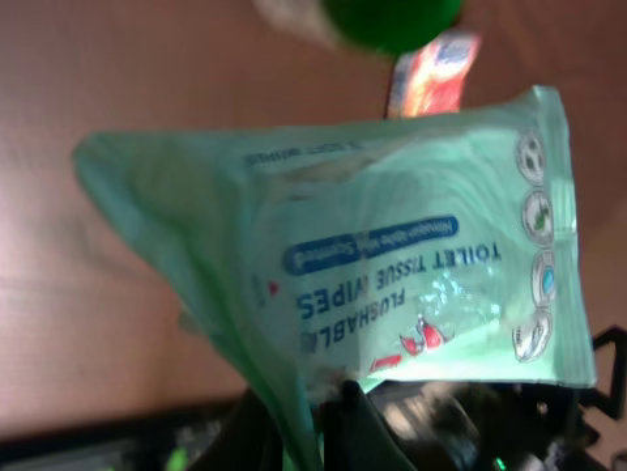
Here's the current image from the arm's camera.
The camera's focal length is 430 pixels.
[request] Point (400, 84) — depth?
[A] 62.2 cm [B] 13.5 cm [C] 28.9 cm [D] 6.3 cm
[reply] C
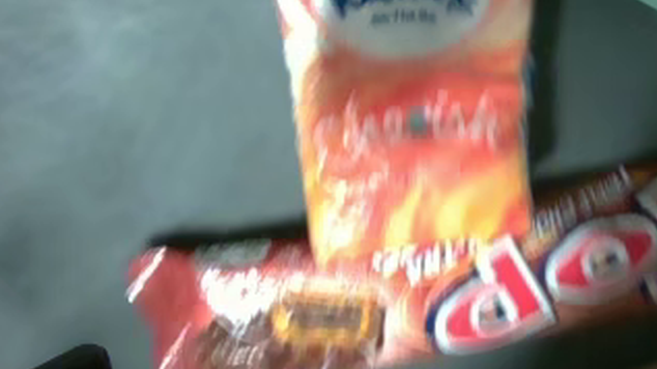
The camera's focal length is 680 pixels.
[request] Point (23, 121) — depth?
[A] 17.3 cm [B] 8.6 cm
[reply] A
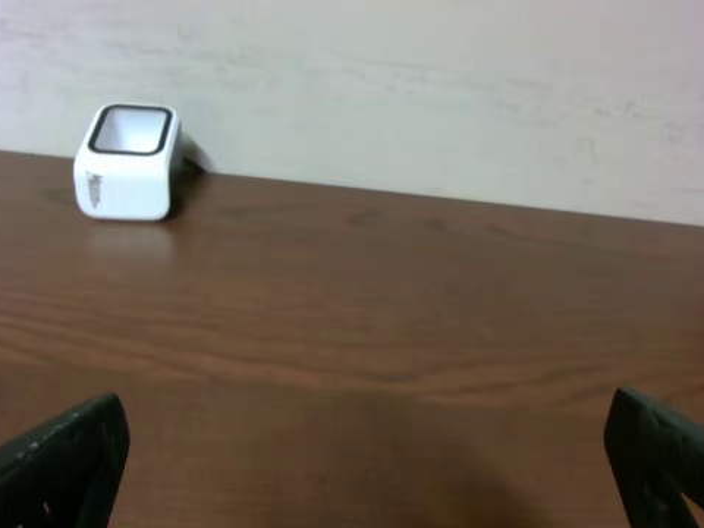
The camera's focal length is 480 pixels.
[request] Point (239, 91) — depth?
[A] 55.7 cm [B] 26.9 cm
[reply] A
